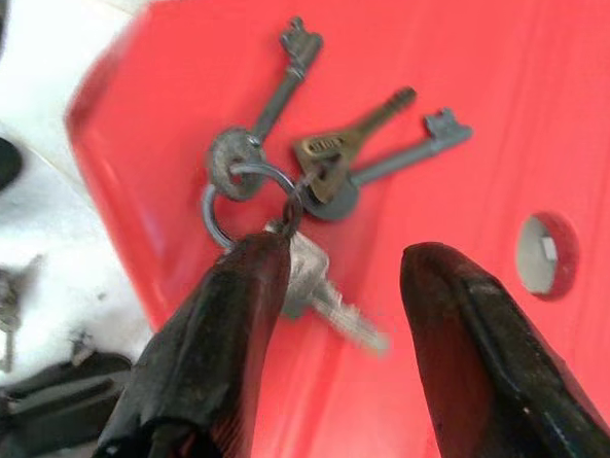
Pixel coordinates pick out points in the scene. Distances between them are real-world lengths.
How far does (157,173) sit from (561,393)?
109 millimetres

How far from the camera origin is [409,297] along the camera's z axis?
97mm

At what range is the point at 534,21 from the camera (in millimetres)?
160

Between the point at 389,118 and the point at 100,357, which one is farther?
the point at 100,357

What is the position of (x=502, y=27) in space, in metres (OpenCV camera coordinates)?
(0.076, -0.077, 0.156)

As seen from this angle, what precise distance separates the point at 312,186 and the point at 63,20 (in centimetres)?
59.8

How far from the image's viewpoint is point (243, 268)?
7.5 cm

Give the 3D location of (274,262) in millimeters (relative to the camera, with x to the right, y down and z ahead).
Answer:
(-7, 7, 91)

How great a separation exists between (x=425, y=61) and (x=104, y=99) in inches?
4.24

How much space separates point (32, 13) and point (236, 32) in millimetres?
574

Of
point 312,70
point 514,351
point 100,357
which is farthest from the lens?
point 100,357

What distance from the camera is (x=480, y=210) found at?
14.6cm

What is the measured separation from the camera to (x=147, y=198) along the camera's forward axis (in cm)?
12.1

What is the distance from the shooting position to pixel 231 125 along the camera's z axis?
12.7 cm

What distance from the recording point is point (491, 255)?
14.5 centimetres

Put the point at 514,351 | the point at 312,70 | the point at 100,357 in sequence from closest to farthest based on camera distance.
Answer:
1. the point at 514,351
2. the point at 312,70
3. the point at 100,357

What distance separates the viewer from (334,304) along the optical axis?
0.408 feet

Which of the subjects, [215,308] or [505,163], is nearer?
[215,308]

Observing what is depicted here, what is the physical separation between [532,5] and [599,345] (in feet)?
0.43

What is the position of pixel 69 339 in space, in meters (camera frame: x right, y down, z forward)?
(-0.288, 0.134, 0.505)

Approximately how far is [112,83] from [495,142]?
130 mm

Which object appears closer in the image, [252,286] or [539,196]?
[252,286]

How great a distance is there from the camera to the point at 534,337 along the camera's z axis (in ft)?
0.21
